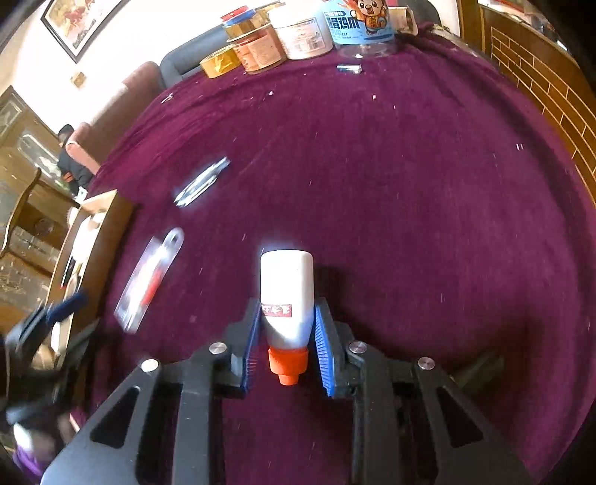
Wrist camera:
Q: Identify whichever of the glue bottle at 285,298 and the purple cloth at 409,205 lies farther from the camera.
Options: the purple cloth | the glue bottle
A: the purple cloth
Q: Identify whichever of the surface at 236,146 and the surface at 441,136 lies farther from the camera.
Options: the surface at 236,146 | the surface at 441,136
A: the surface at 236,146
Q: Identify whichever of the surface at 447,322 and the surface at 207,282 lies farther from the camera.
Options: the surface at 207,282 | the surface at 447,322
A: the surface at 207,282
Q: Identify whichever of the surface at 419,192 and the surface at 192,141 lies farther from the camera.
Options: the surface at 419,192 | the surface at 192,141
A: the surface at 192,141
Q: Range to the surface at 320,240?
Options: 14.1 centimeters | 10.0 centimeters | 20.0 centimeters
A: 14.1 centimeters
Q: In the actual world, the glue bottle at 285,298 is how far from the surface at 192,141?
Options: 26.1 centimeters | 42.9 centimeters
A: 26.1 centimeters
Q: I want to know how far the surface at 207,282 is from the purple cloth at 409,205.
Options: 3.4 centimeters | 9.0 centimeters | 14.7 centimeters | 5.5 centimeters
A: 14.7 centimeters
